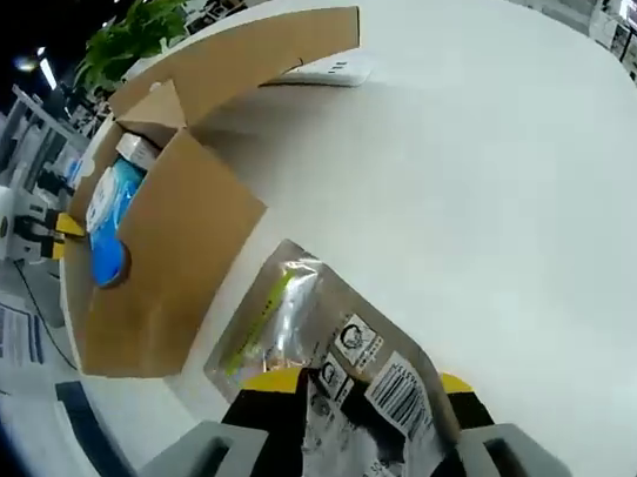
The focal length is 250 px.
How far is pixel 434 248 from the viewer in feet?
0.42

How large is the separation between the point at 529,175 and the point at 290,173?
175 mm

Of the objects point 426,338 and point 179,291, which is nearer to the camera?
point 426,338

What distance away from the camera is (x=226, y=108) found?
0.866 ft

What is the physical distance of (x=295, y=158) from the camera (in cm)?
18.8

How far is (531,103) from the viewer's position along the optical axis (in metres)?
0.14

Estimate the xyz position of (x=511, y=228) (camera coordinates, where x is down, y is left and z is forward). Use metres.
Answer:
(-0.009, -0.115, 0.115)

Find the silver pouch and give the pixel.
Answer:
(330,373)

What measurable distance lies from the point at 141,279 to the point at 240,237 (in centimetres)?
7.4

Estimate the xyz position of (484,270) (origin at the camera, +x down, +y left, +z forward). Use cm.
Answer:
(1.7, -9.2, 11.4)

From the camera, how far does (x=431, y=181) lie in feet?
0.47

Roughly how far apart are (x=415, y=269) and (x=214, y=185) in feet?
0.40

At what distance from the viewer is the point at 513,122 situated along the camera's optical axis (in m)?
0.14

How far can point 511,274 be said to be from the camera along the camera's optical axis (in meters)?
0.11

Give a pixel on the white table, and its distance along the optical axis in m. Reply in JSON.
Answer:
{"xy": [520, 208], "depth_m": 0.117}

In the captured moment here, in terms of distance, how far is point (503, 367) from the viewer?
3.59 inches

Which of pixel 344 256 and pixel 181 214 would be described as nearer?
pixel 181 214

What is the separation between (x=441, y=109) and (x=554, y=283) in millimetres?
153

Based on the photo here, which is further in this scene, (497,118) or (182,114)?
(497,118)
